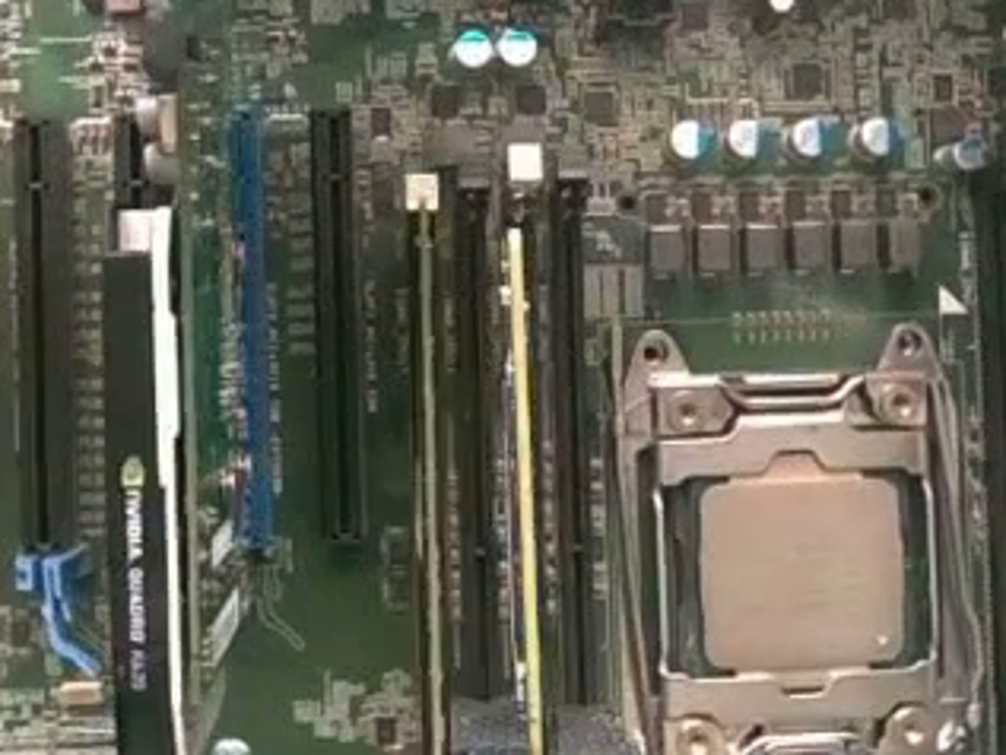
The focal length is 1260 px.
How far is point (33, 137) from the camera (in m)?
0.258
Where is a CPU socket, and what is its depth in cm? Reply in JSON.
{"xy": [801, 607], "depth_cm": 26.4}
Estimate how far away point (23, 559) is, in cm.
25.0
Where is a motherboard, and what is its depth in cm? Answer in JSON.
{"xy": [315, 369], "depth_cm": 26.6}
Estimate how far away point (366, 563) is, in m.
0.267
